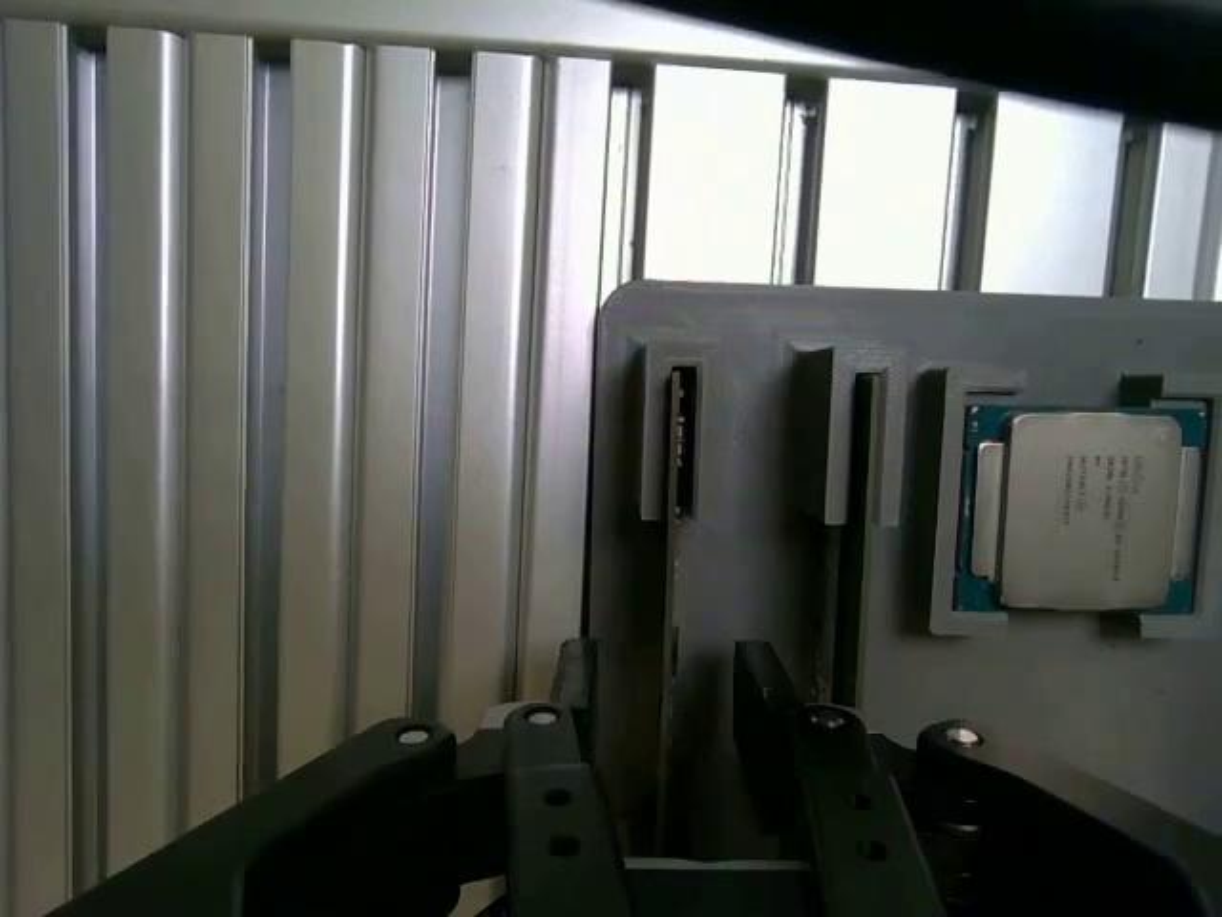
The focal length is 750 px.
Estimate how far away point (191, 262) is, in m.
0.169
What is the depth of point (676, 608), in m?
0.172
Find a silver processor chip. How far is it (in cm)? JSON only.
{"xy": [1093, 478], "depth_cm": 15.8}
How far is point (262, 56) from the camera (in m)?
0.169
